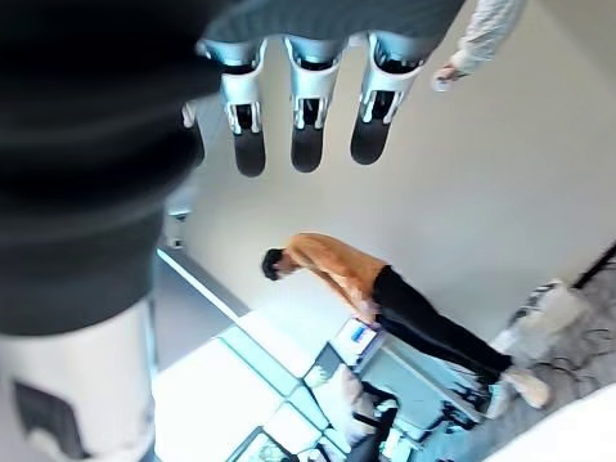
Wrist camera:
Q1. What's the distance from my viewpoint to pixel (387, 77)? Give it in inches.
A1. 5.6 inches

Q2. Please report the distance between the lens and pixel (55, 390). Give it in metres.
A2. 0.069 metres

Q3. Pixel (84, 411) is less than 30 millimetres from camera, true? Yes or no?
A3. no

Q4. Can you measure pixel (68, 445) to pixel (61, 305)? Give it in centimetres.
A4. 3.7 centimetres

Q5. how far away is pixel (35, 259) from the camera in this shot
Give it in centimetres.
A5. 6.0 centimetres

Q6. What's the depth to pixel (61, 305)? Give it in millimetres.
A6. 63 millimetres

